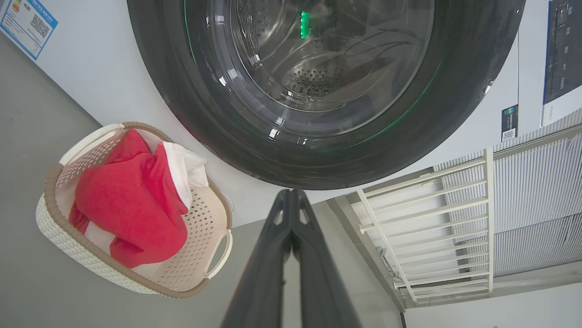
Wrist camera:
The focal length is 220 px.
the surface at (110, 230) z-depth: 32.6 cm
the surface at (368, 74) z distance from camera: 35.9 cm
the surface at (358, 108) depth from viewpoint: 38.8 cm
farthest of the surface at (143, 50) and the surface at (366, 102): the surface at (366, 102)
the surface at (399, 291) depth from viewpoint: 225.6 cm
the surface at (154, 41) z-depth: 30.5 cm
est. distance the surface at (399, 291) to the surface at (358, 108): 257.8 cm
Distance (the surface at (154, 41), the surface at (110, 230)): 28.6 cm
